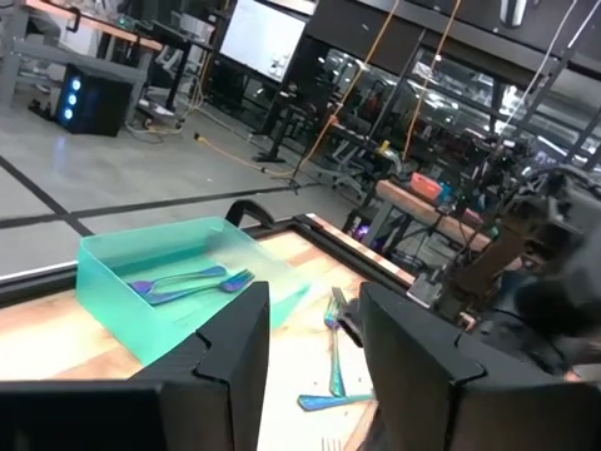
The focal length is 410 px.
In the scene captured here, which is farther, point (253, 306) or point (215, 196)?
point (215, 196)

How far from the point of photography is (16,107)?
2961 mm

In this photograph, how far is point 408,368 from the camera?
76 mm

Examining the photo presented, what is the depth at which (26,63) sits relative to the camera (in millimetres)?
2962

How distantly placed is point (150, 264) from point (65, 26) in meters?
3.12

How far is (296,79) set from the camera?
418.0cm

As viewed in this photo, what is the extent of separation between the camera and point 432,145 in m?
3.90

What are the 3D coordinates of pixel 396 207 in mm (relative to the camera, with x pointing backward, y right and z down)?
(-2064, 476, -90)

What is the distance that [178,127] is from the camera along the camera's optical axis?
432.3 centimetres

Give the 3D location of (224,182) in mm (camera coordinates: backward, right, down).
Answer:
(-3418, -648, -366)

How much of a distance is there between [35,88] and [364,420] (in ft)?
12.52

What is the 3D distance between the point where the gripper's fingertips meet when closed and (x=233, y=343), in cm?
4.3

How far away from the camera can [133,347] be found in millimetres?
383

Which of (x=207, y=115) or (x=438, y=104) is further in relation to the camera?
(x=207, y=115)

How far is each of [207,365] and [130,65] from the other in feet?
12.75

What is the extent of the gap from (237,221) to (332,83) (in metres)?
3.62

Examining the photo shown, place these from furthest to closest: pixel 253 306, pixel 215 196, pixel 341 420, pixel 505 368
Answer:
1. pixel 215 196
2. pixel 341 420
3. pixel 253 306
4. pixel 505 368

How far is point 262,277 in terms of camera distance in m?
0.58

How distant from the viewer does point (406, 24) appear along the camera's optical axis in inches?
153.33

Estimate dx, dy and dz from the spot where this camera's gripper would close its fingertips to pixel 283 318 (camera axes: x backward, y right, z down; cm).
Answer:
(-42.1, -2.7, 10.2)

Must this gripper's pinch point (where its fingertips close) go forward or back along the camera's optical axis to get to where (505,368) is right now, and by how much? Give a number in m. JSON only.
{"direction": "back", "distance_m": 0.046}

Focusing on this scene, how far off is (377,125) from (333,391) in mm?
3621

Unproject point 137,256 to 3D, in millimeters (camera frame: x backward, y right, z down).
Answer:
(-487, -201, 38)

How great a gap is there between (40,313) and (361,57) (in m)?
4.17

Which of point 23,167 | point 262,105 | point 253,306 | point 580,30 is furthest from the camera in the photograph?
point 262,105

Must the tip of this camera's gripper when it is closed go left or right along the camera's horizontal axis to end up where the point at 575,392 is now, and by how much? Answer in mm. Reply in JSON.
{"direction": "right", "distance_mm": 23}

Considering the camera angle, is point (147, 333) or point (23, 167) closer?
point (147, 333)
